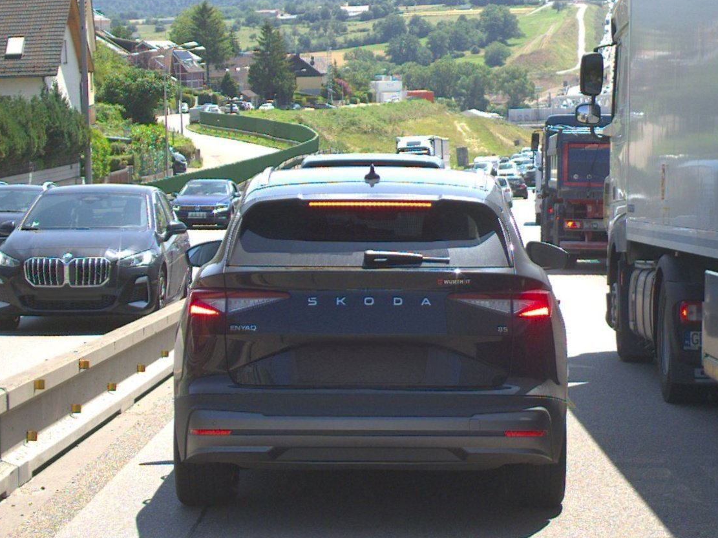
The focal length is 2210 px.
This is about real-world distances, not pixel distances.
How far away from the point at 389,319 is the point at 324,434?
555 mm

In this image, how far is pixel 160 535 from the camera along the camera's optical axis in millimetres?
9743

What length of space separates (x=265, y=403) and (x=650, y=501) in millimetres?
2325

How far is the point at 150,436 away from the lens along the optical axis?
13.7m

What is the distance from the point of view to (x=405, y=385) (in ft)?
30.8

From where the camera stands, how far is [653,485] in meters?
11.5

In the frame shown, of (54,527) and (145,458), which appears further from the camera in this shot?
(145,458)

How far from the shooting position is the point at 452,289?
9433mm

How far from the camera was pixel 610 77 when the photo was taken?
65.6 ft

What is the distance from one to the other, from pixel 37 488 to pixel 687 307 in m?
5.99

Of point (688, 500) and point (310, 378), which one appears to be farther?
point (688, 500)

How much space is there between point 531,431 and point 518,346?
1.87m

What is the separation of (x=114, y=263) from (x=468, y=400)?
49.3ft

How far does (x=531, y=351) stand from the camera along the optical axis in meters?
9.42

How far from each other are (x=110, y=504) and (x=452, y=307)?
2272mm

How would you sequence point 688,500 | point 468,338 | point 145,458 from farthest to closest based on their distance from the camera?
point 145,458
point 688,500
point 468,338

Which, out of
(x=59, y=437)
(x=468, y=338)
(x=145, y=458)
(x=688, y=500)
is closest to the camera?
(x=468, y=338)

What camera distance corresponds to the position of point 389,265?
956 cm

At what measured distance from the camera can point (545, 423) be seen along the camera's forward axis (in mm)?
9349

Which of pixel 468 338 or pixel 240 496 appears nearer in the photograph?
pixel 468 338

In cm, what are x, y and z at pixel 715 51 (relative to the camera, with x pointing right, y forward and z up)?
(227, 1405, 138)

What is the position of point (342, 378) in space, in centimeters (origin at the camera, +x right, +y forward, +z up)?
(-7, 938, -46)

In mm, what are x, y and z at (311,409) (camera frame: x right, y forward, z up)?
(-200, 9360, -587)
